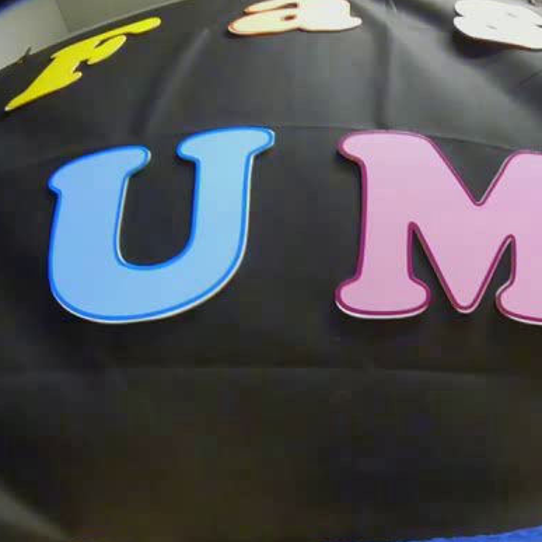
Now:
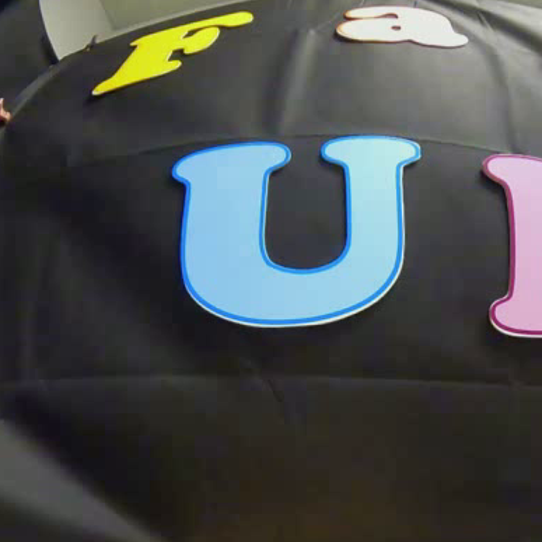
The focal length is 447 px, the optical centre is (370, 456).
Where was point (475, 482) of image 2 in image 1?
[331, 470]
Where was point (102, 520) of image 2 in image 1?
[5, 508]
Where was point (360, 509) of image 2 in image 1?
[217, 497]
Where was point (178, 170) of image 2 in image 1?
[53, 180]
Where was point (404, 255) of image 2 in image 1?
[246, 244]
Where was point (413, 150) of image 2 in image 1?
[267, 138]
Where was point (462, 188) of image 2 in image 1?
[317, 170]
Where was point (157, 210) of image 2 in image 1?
[34, 219]
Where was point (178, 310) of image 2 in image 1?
[48, 310]
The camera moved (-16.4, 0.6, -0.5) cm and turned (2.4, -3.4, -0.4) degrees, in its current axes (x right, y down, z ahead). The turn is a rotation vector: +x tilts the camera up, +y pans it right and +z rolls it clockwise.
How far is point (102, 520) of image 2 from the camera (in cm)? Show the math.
Match in image 1: (5, 508)
Lens distortion: too large to triangulate
Estimated depth ≈ 55.8 cm
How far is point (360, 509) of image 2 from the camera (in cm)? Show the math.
Match in image 1: (217, 497)
Lens distortion: too large to triangulate
Estimated depth ≈ 60.8 cm
